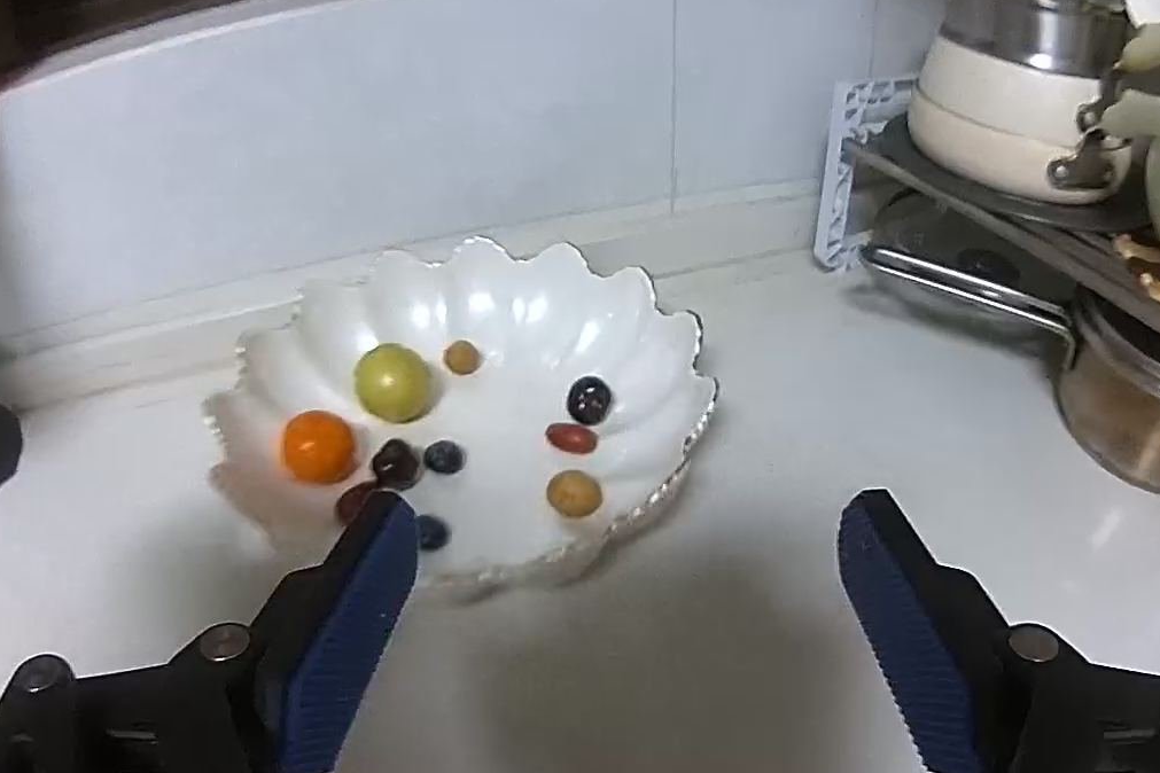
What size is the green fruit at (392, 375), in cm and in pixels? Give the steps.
True span ~ 4.7 cm
Edge pixels: (392, 343), (392, 421)
Span in the image = 421 - 343 = 78 px
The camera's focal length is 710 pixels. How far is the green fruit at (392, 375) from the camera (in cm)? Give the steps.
Depth = focal length * true span / span in the image = 710 * 4.7 / 78 = 42.8 cm
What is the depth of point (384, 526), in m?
0.10
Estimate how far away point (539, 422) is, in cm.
42.6
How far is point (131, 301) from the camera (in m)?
0.44
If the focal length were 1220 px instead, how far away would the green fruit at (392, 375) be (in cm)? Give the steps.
Depth = focal length * true span / span in the image = 1220 * 4.7 / 78 = 73.5 cm
